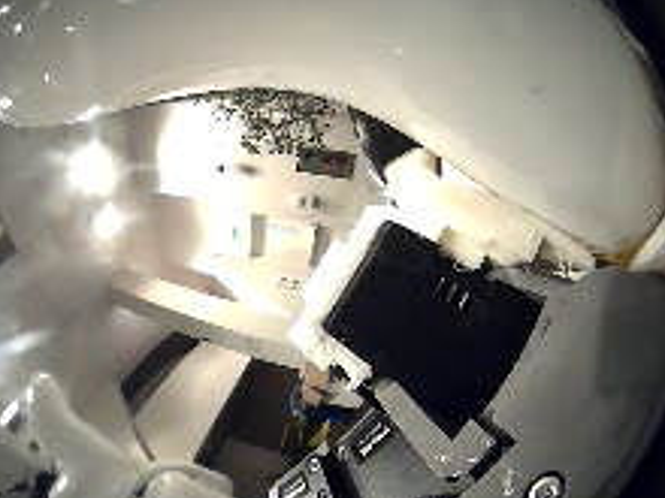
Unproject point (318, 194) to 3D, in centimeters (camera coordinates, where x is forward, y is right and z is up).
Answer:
(289.6, -15.7, 69.1)

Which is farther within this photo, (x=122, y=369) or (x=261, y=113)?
(x=122, y=369)

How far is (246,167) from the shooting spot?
2.740m

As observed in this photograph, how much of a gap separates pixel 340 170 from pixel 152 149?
109.70 inches

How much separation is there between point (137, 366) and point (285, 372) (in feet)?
9.859

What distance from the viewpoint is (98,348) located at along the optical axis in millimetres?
2173

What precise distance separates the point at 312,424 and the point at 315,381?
84.71 inches

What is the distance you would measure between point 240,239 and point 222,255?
46.8 cm

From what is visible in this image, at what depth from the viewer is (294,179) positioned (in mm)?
2815

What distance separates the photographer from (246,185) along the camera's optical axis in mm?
2841

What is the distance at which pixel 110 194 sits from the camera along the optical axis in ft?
7.635

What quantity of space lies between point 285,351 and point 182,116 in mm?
3446

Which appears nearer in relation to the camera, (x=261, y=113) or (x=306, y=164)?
(x=261, y=113)

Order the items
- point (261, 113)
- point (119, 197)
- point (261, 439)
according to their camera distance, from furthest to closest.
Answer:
point (261, 439) > point (119, 197) > point (261, 113)

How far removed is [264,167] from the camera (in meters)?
2.744

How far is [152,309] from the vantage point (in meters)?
2.619

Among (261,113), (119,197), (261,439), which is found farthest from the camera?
(261,439)

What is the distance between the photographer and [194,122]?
2464 mm

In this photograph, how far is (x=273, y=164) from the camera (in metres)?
2.731

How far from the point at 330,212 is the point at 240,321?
1.845 metres

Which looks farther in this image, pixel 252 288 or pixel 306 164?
pixel 252 288

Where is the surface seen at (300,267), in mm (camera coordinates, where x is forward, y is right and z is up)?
(3474, -471, -278)

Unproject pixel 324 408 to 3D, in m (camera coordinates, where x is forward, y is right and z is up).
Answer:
(2.704, -0.006, -2.123)
